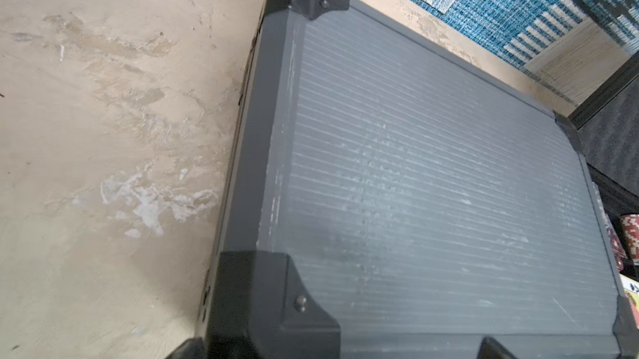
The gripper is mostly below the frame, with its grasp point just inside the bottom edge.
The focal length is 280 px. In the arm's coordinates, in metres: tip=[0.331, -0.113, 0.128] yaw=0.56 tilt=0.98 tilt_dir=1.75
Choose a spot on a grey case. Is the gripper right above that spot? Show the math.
Grey case: pixel (412, 230)
Spot straight below the gripper: (326, 346)
Offset right in the image ≈ 0.048 m
Offset up in the image ≈ 0.049 m
Image right, in the arm's axes = (cos(yaw), sin(yaw)) = (cos(0.56), sin(0.56)) = (0.847, 0.531)
Image up, in the arm's axes = (-sin(yaw), cos(yaw)) = (-0.531, 0.847)
Move = offset right · image right + offset up · image up = 0.048 · (0.847, 0.531) + 0.049 · (-0.531, 0.847) = (0.015, 0.067) m
Target = tip + move = (0.331, -0.113) + (0.015, 0.067) = (0.346, -0.046) m
Length of the move = √(0.015² + 0.067²) = 0.069 m
Lined up (within 0.02 m)? 0.069 ≥ 0.02, so no
